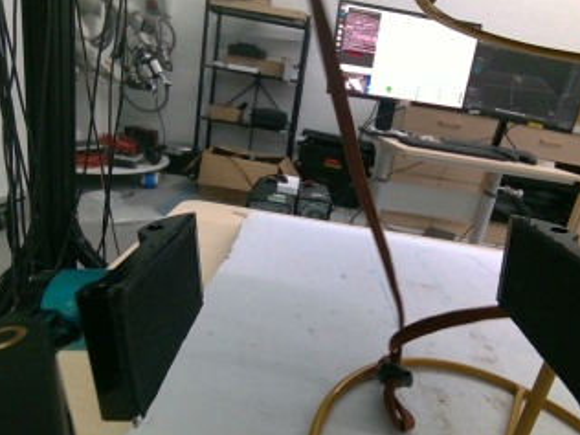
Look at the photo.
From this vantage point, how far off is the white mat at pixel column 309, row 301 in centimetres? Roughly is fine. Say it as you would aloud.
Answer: Thirty centimetres
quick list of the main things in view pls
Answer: gripper jaws, brown strap, gold-coloured rings, white work surface, shelving, monitors, cables, boxes
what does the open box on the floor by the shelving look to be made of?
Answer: It looks like it's made of cardboard.
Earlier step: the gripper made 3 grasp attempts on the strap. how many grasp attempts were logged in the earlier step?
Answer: The earlier step logged 3 grasp attempts.
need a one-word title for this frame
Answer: Workspace
